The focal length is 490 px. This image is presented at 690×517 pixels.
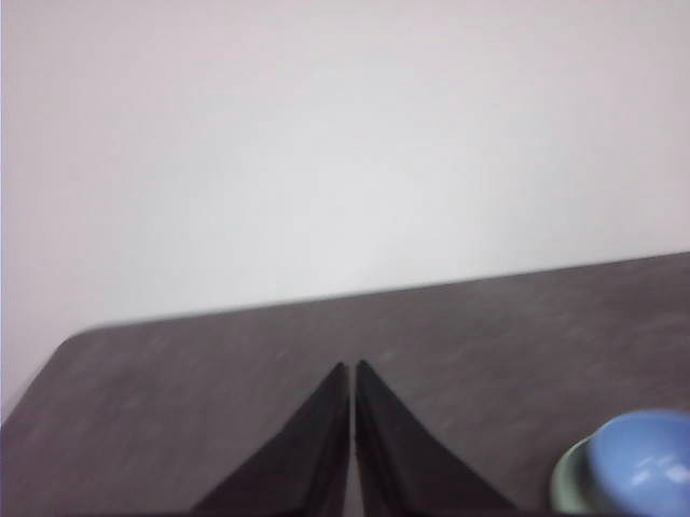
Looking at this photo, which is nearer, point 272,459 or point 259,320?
point 272,459

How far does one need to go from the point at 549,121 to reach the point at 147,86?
0.578 metres

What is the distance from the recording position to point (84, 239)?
679 millimetres

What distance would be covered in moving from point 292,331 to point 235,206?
0.197 m

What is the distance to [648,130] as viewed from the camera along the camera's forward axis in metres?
0.794

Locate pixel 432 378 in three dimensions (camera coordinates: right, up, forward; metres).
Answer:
(0.093, -0.140, 0.573)

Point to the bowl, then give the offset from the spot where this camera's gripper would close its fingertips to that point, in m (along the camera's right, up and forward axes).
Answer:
(648, 463), offset (0.233, -0.133, 0.266)

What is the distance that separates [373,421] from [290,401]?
1.569 ft

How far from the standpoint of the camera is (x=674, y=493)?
0.347 metres

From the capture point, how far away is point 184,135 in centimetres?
66.1

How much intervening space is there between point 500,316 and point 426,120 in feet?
1.001

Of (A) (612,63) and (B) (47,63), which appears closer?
(B) (47,63)

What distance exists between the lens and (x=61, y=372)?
62.3cm

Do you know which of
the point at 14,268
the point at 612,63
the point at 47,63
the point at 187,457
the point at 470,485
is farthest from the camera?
the point at 612,63

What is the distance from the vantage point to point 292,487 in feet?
0.236

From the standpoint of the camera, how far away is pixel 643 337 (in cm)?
63.9

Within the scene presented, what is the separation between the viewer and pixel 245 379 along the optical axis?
587mm

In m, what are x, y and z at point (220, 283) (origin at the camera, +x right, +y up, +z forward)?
(-0.199, -0.037, 0.737)
